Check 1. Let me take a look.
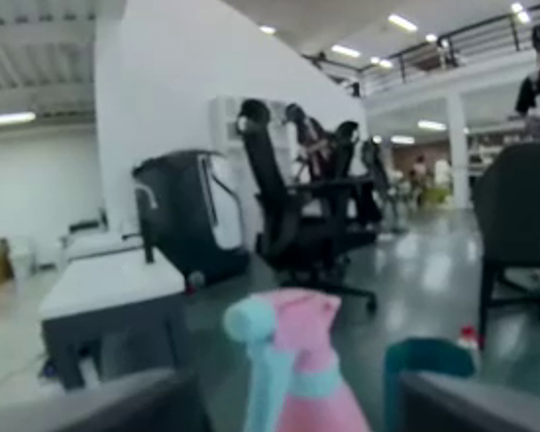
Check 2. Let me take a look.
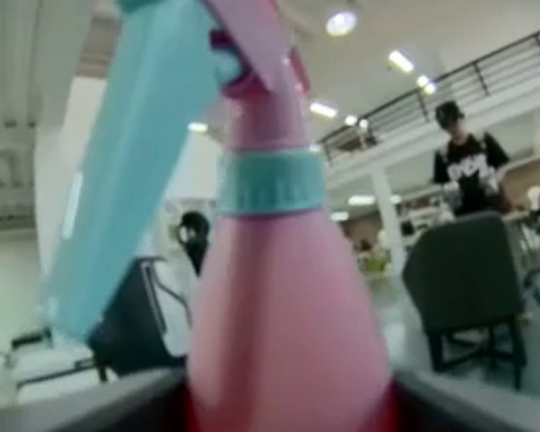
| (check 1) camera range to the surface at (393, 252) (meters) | 2.8 |
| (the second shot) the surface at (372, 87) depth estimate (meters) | 6.2 |
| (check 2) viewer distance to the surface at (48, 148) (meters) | 2.3 |
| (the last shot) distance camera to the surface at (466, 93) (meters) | 4.7 |
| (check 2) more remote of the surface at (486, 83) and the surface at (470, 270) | surface at (486, 83) |
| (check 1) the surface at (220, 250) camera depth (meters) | 2.3 |
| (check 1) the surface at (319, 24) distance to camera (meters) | 6.9 |
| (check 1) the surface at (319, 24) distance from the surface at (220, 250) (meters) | 7.2 |
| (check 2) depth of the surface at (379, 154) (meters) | 6.0 |
